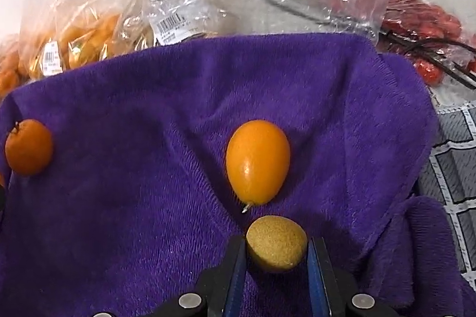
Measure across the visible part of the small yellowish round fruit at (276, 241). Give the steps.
Real span: about 2.2 cm
Edge pixels: (266, 271), (284, 218)
Span in the image = sqrt((284 - 266)^2 + (271 - 218)^2) = 56 px
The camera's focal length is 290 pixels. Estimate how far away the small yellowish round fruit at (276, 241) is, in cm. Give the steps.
Distance = focal length * real span / span in the image = 290 * 2.2 / 56 = 11.4 cm
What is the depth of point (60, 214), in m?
0.15
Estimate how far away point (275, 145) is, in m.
0.13
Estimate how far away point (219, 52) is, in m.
0.18
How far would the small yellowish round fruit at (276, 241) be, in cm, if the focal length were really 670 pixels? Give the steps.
Distance = focal length * real span / span in the image = 670 * 2.2 / 56 = 26.3 cm
